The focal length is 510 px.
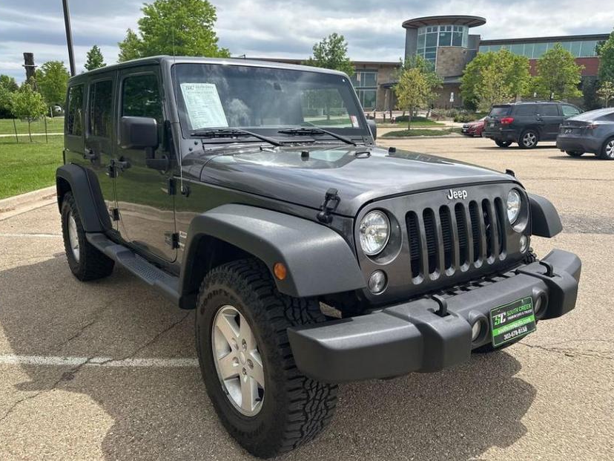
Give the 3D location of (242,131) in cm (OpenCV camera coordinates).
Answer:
(-42, -64, 327)

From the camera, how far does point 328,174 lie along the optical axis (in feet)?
8.35

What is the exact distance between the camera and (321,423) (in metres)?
2.30

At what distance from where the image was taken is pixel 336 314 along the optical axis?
3.44 metres

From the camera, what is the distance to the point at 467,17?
69.7 metres

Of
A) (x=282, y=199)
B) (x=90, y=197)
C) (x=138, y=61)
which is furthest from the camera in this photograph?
(x=90, y=197)

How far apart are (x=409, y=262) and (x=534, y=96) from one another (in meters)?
53.5

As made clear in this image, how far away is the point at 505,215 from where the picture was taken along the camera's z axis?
274 cm

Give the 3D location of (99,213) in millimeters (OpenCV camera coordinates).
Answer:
(-1876, -154, 4551)

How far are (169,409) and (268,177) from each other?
55.6 inches

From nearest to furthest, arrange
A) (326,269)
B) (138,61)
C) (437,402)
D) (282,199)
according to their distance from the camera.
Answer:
(326,269) < (282,199) < (437,402) < (138,61)

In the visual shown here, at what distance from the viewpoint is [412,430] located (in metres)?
2.66

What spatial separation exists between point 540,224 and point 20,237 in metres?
6.27

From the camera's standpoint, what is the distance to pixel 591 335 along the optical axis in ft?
12.3

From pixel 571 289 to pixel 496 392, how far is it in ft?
2.60

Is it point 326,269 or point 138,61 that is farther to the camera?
point 138,61

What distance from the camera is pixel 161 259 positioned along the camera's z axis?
357 cm

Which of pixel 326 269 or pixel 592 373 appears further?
pixel 592 373

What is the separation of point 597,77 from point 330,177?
199 ft

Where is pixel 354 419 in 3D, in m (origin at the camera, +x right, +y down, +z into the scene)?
(0.25, 1.02, 2.74)

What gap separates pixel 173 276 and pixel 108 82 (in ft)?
6.06

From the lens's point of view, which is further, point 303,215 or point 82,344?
point 82,344

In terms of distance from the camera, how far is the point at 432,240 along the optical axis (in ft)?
7.94
